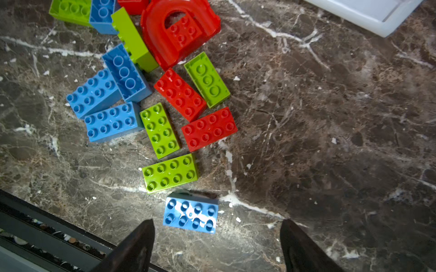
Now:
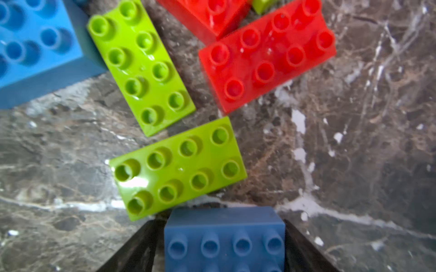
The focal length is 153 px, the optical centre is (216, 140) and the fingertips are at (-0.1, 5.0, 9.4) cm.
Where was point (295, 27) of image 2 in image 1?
[218, 121]
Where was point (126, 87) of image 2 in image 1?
[152, 138]
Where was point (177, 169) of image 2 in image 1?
[168, 173]
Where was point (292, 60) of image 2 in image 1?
[216, 133]
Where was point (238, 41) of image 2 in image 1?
[195, 125]
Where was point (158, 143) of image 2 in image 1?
[161, 162]
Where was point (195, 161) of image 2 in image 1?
[175, 170]
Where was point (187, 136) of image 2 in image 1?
[173, 160]
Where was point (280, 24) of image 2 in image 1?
[212, 119]
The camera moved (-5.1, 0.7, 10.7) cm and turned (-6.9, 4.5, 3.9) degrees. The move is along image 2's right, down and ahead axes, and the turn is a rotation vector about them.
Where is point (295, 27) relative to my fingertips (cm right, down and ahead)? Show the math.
Same point in image 1: (218, 121)
Lens distortion: small
With the camera's turn undone = (218, 121) rotated by (6.9, -4.5, -3.9) degrees = (204, 102)
Shift in x = 204 - 295 = -91 px
Pixels from centre = 204 - 216 = -12 px
Depth = (focal length * move right - pixels from centre * move ahead) / shift = (153 * (-5.1) - (-12) * 10.7) / (-91) = (-780.3 - (-128.4)) / (-91) = -651.9 / (-91) = 7.2 cm
Right of the camera ~ 3.7 cm
Down from the camera ~ -5.0 cm
From the fingertips = (right, down, depth) - fingertips = (3.7, -5.0, 7.2) - (-0.1, 5.0, 9.4) = (3.8, -10.0, -2.2) cm
Between the fingers? no
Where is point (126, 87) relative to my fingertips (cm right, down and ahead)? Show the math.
Same point in image 1: (152, 138)
Lens distortion: small
With the camera's turn undone = (152, 138) rotated by (6.9, -4.5, -3.9) degrees = (136, 124)
Shift in y = 124 - 87 = 37 px
Pixels from centre = 124 - 140 = -16 px
Depth = (focal length * move down - pixels from centre * move ahead) / shift = (153 * 0.7 - (-16) * 10.7) / 37 = (107.1 - (-171.2)) / 37 = 278.3 / 37 = 7.5 cm
Right of the camera = (x - centre x) * depth / focal length = (126 - 216) * 7.5 / 153 = -4.4 cm
Down from the camera = (y - centre y) * depth / focal length = (87 - 140) * 7.5 / 153 = -2.6 cm
From the fingertips = (right, down, depth) - fingertips = (-4.4, -2.6, 7.5) - (-0.1, 5.0, 9.4) = (-4.3, -7.6, -1.9) cm
Between the fingers? no
